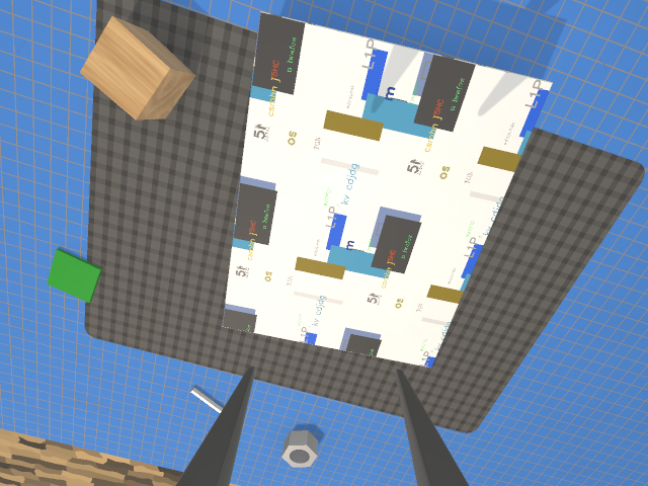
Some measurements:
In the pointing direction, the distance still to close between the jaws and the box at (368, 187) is 13.1 centimeters.
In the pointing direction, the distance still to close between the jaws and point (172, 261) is 18.4 centimeters.
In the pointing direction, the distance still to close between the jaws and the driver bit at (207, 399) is 17.0 centimeters.
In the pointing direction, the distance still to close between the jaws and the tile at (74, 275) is 18.2 centimeters.
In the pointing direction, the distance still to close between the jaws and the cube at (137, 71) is 14.6 centimeters.
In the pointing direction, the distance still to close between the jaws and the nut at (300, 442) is 15.3 centimeters.
